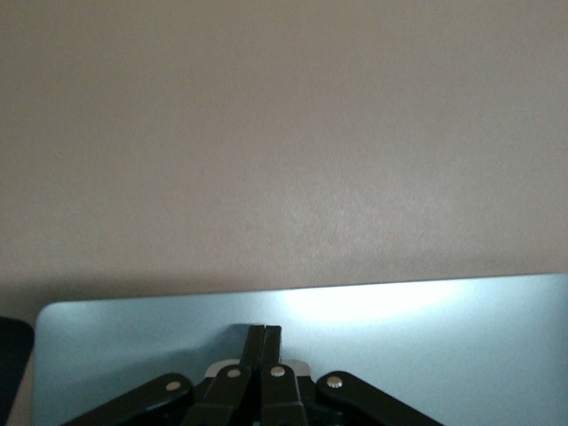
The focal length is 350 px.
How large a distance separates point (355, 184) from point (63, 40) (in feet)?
0.610

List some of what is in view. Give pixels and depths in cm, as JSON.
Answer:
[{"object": "closed laptop", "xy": [444, 347], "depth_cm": 19.5}]

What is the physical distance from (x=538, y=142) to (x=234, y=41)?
0.686 ft

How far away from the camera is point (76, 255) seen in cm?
17.9

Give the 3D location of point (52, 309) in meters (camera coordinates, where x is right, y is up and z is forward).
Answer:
(-0.115, -0.045, 0.167)

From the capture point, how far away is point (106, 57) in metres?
0.195

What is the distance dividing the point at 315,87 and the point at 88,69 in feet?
0.430

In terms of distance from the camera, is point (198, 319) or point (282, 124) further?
point (282, 124)

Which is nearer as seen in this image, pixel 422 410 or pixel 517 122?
pixel 422 410

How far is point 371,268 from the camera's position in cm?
20.1

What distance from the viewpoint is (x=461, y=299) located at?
201mm

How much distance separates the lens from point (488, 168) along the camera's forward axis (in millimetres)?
221

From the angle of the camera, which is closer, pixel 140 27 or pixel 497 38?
pixel 140 27

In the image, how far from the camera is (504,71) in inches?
9.13

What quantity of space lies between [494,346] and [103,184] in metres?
0.241

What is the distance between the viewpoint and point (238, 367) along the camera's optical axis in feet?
0.394

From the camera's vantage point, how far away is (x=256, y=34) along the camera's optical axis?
0.210 metres

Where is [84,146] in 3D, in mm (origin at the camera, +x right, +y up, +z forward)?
(-111, 38, 187)
